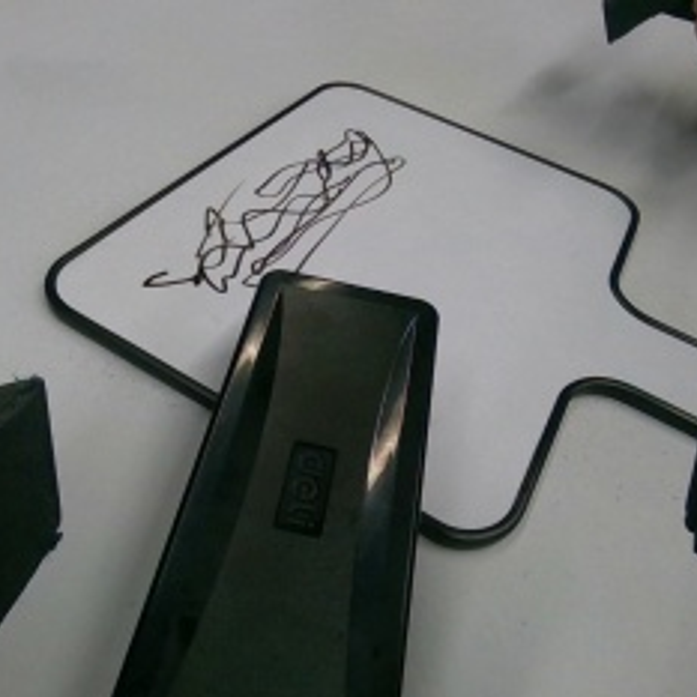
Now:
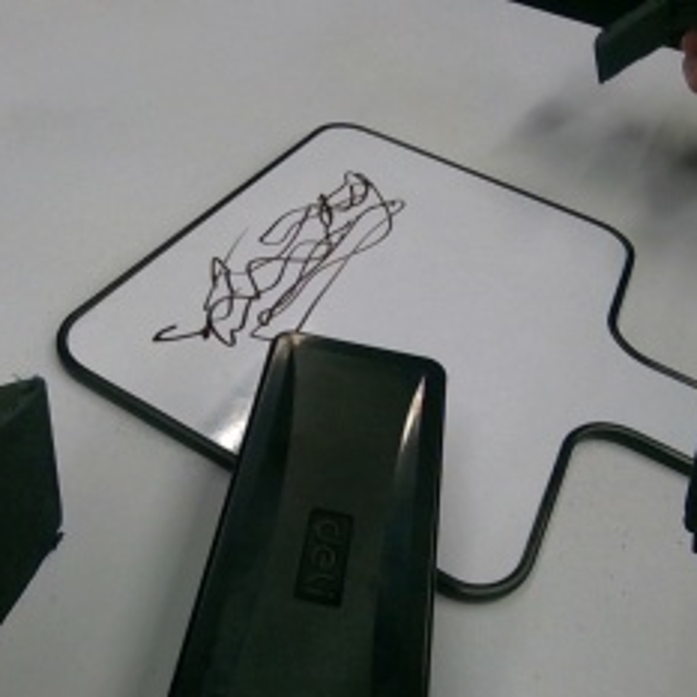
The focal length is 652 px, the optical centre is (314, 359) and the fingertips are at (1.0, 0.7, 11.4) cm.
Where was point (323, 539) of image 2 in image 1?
[305, 471]
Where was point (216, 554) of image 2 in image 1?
[195, 484]
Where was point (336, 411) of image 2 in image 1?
[323, 348]
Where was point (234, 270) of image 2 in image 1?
[229, 220]
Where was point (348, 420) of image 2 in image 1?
[335, 357]
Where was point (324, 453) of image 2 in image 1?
[309, 388]
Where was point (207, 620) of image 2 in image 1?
[184, 544]
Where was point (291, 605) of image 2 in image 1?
[270, 533]
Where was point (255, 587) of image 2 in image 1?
[234, 515]
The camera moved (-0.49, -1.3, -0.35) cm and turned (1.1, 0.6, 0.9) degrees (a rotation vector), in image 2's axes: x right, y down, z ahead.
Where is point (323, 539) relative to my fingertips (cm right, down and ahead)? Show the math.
Match in image 1: (305, 471)
Lens distortion: small
Corrected for the turn = (305, 471) rotated by (-1.1, -0.6, -0.9) degrees = (300, 484)
Disparity in y = 484 − 539 = -55 px
Pixels from centre = 484 − 359 = 125 px
Depth = (focal length × move down − pixels from centre × move ahead) ÷ disparity = (652 × (-1.3) − 125 × (-0.35)) ÷ (-55) = (-847.6 − (-43.75)) ÷ (-55) = -803.85 ÷ (-55) = 14.6 cm
Right of the camera = (x − centre x) × depth ÷ focal length = (323 − 314) × 14.6 ÷ 652 = 0.2 cm
Down from the camera = (y − centre y) × depth ÷ focal length = (539 − 359) × 14.6 ÷ 652 = 4.0 cm
Offset = (right, down, depth) − fingertips = (0.2, 4.0, 14.6) − (1.0, 0.7, 11.4) = (-0.8, 3.3, 3.2) cm
Would the fingertips close on that exact spot? no
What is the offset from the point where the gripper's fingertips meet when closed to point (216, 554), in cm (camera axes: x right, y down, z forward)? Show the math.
Match in image 1: (195, 484)
Lens distortion: small
Corrected for the turn = (195, 484) rotated by (-1.1, -0.6, -0.9) degrees = (190, 499)
Disparity in y = 499 − 554 = -55 px
Pixels from centre = 499 − 359 = 140 px
Depth = (focal length × move down − pixels from centre × move ahead) ÷ disparity = (652 × (-1.3) − 140 × (-0.35)) ÷ (-55) = (-847.6 − (-49)) ÷ (-55) = -798.6 ÷ (-55) = 14.5 cm
Right of the camera = (x − centre x) × depth ÷ focal length = (216 − 314) × 14.5 ÷ 652 = -2.2 cm
Down from the camera = (y − centre y) × depth ÷ focal length = (554 − 359) × 14.5 ÷ 652 = 4.3 cm
Offset = (right, down, depth) − fingertips = (-2.2, 4.3, 14.5) − (1.0, 0.7, 11.4) = (-3.2, 3.6, 3.1) cm
Would the fingertips close on that exact spot? no
